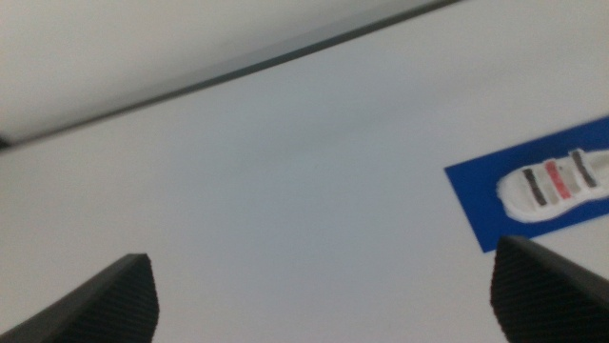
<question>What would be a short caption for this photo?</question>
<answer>Robot gripper above a nearly empty tabletop</answer>
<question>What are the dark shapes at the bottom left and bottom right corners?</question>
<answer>The gripper's fingers</answer>
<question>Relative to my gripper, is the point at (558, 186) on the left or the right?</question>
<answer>Right, I think.</answer>
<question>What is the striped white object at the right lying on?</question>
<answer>A flat blue rectangle</answer>
